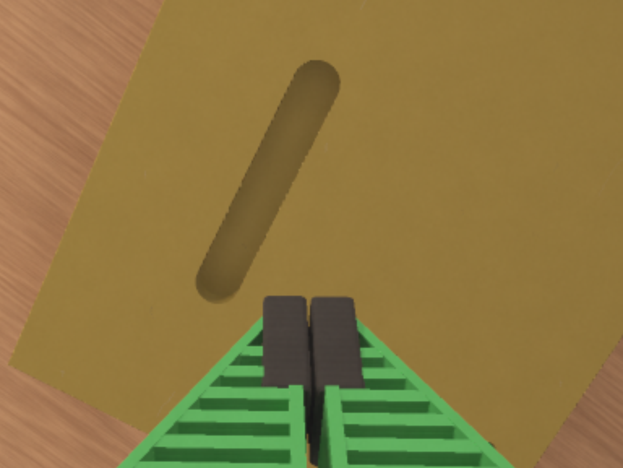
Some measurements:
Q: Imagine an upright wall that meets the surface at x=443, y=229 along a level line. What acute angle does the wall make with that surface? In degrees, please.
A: 90 deg
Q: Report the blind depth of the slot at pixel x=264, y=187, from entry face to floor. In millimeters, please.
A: 8 mm
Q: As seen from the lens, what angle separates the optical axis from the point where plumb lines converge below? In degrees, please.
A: 14 deg
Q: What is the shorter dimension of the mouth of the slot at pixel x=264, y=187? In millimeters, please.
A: 15 mm
